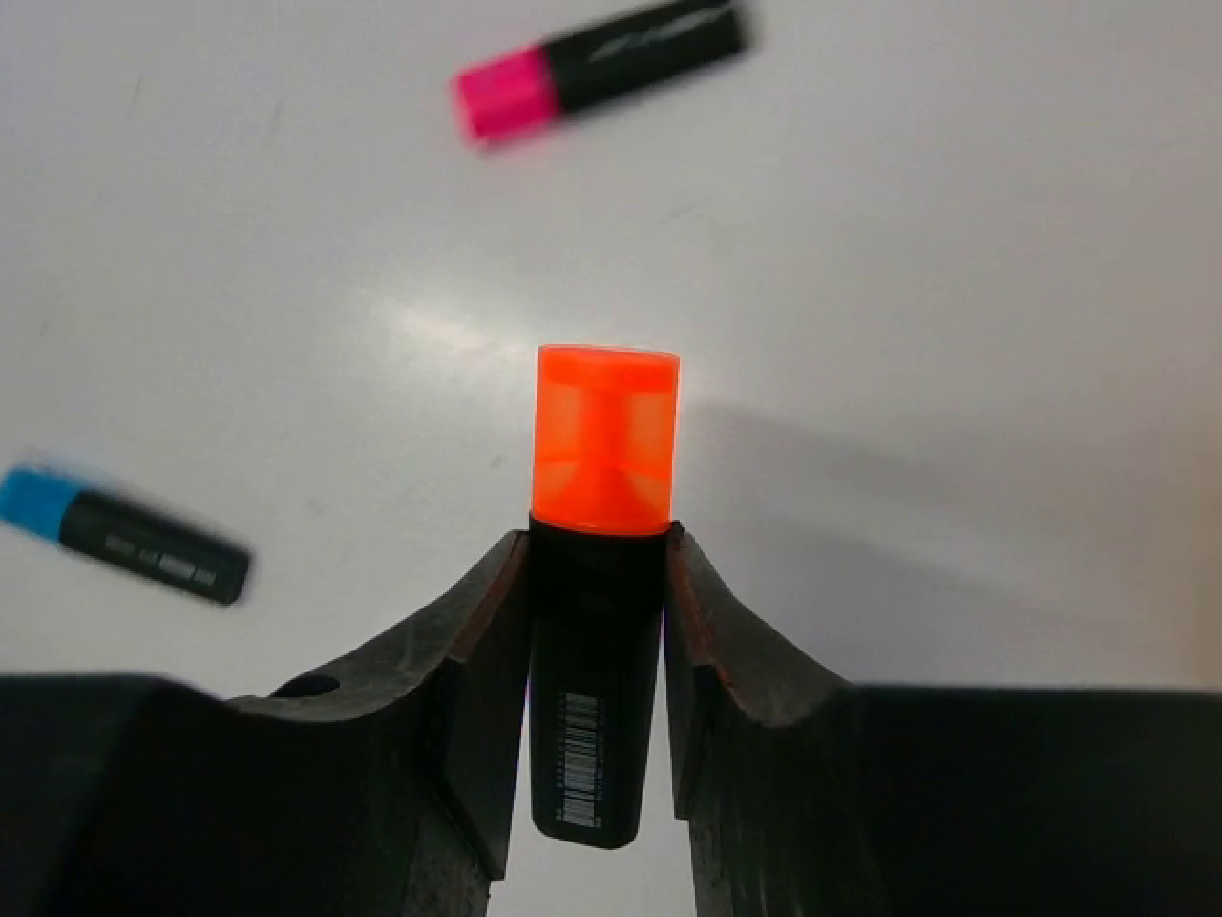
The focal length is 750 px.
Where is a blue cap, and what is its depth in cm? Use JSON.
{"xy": [35, 497], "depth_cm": 29.4}
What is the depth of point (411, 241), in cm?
28.4
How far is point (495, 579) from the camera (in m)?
0.113
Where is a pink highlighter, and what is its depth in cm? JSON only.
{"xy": [531, 86], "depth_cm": 26.0}
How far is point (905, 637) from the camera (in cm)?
26.0
